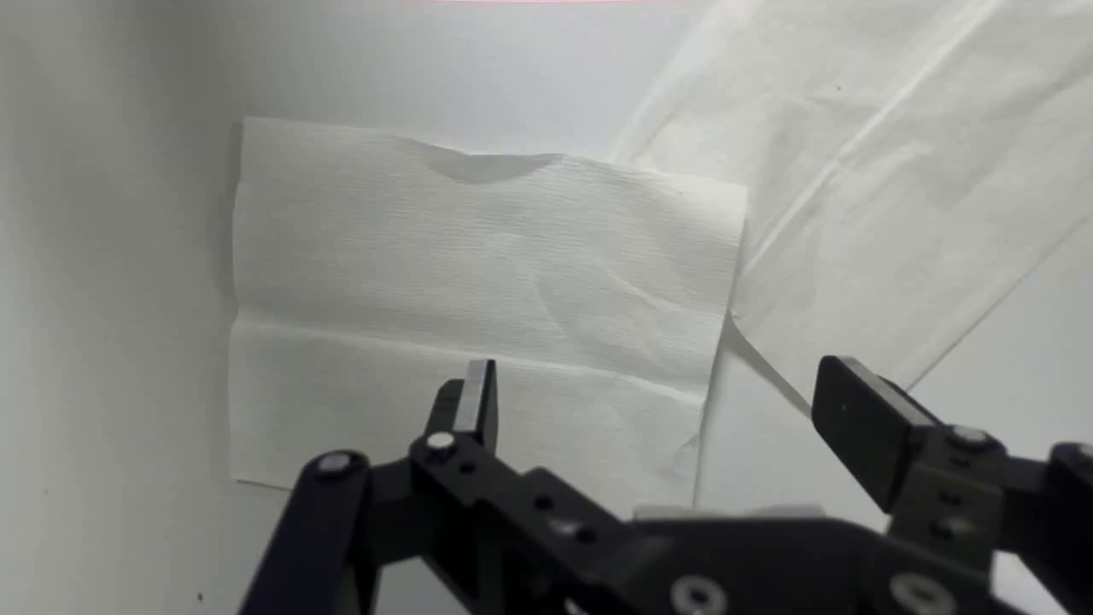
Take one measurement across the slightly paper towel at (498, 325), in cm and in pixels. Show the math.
Real size: about 19.7 cm
Edges: (238, 299), (715, 347)
Apparent size = sqrt((715 - 238)^2 + (347 - 299)^2) = 479 px
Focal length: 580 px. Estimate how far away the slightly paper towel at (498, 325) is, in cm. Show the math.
Depth = focal length * real size / apparent size = 580 * 19.7 / 479 = 23.9 cm
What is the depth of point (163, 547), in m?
0.27
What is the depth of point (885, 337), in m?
0.23
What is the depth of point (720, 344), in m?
0.24
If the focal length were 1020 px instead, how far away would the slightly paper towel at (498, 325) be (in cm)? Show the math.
Depth = focal length * real size / apparent size = 1020 * 19.7 / 479 = 41.9 cm
